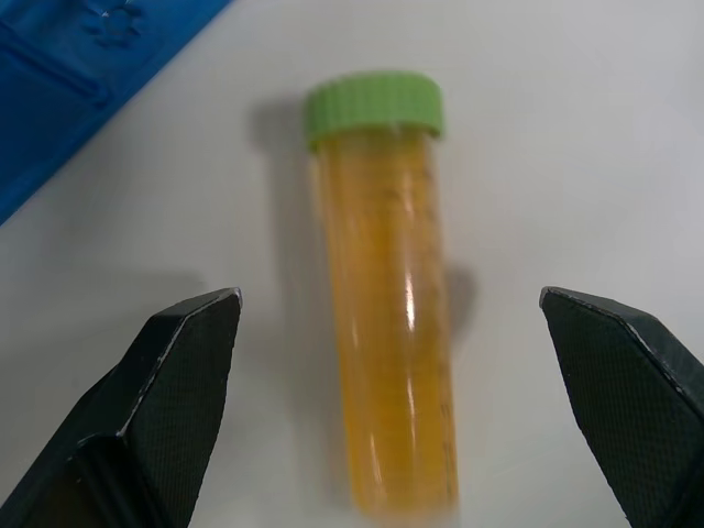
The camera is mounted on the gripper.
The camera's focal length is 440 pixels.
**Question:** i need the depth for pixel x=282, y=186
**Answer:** Approx. 12.8 centimetres.

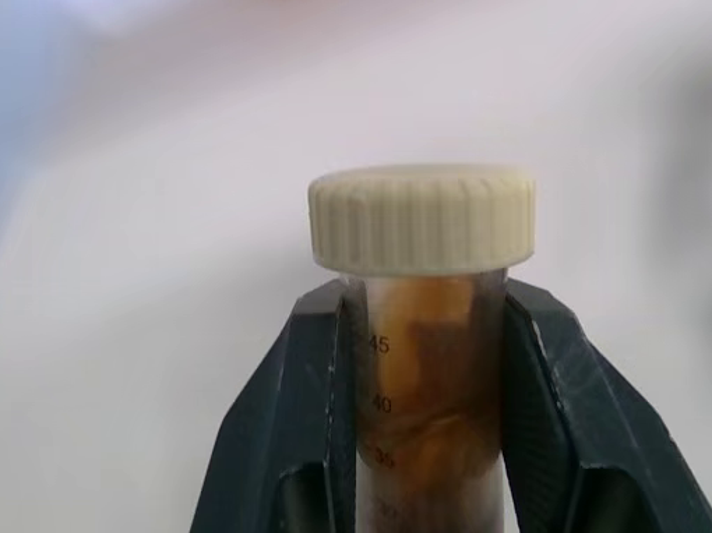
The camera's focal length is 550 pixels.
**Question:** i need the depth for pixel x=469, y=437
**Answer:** Approx. 8.1 centimetres.

